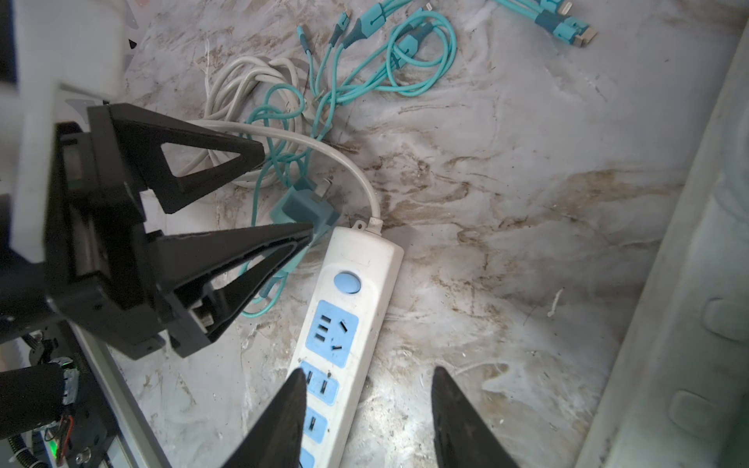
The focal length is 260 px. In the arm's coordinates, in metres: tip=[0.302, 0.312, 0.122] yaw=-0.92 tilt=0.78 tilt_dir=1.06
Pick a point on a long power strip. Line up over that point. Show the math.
Long power strip: pixel (362, 260)
Spot straight below the gripper: (422, 342)
Offset right in the picture ≈ -0.033 m
Offset up in the picture ≈ 0.052 m
Picture right, in the arm's axes = (cos(yaw), sin(yaw)) = (cos(-0.92), sin(-0.92)) = (0.606, -0.796)
Picture up, in the arm's axes = (-sin(yaw), cos(yaw)) = (0.796, 0.606)
Move = offset right × picture right + offset up × picture up = -0.033 × (0.606, -0.796) + 0.052 × (0.796, 0.606) = (0.021, 0.058) m
Goal = tip + move = (0.302, 0.312) + (0.021, 0.058) = (0.323, 0.370) m
Distance to move = √(0.021² + 0.058²) = 0.062 m
Lined up already (within 0.02 m)? 0.062 ≥ 0.02, so no
